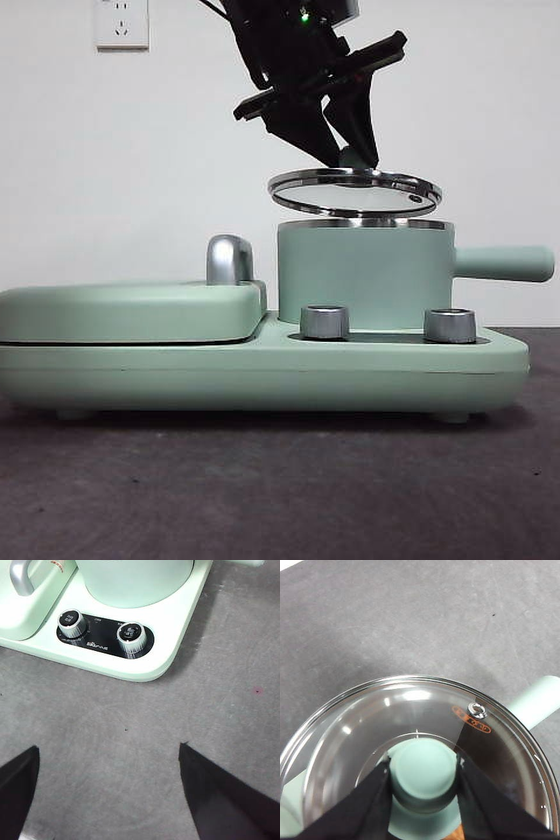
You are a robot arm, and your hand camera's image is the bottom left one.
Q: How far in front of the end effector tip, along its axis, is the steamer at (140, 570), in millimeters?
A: 243 millimeters more.
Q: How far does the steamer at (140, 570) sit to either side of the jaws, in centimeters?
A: It's 3.6 centimeters to the right.
